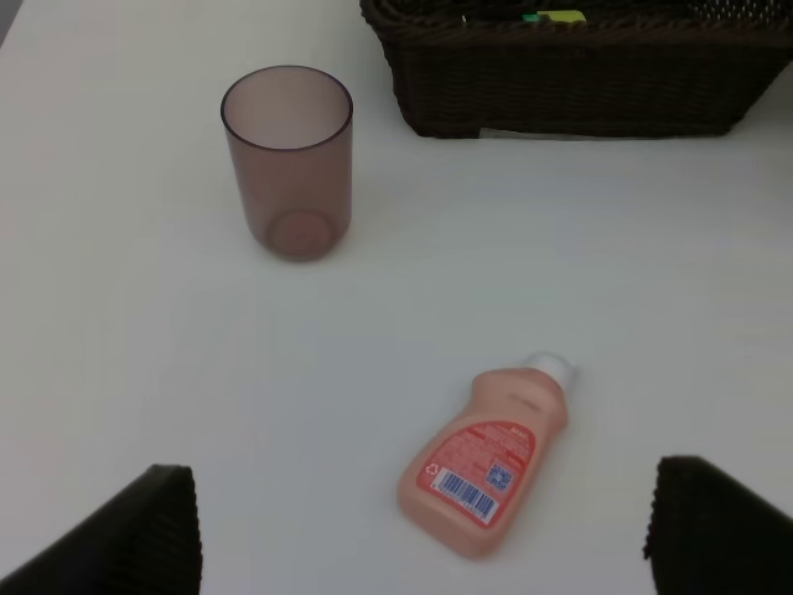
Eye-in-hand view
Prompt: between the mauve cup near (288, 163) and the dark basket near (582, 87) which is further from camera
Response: the dark basket

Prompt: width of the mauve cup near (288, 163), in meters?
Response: about 0.064 meters

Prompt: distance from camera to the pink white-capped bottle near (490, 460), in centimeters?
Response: about 36.2 centimeters

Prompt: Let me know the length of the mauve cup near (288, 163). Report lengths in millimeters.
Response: about 111 millimeters

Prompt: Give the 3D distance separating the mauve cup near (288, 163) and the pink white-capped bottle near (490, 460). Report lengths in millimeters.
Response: about 180 millimeters

